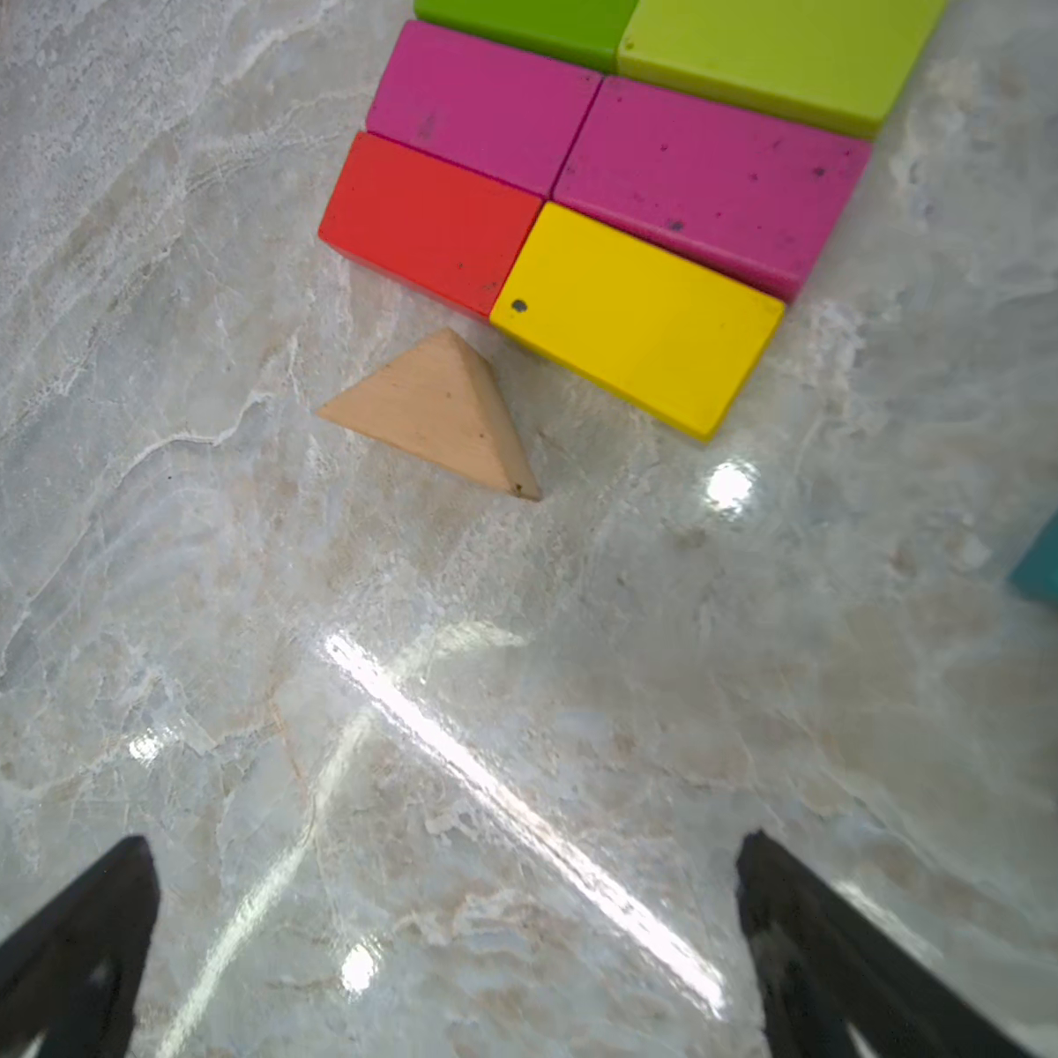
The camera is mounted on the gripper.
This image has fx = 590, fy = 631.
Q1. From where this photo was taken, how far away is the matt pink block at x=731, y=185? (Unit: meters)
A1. 0.131 meters.

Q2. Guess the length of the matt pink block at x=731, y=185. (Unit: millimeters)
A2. Somewhere around 61 millimeters.

